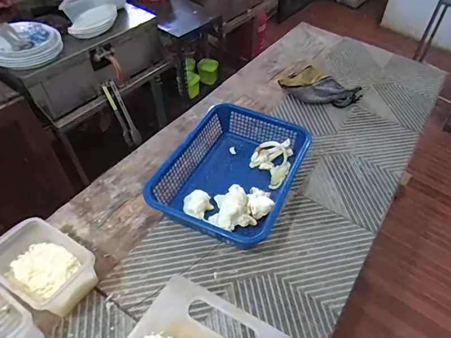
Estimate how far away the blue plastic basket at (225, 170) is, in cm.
75.5
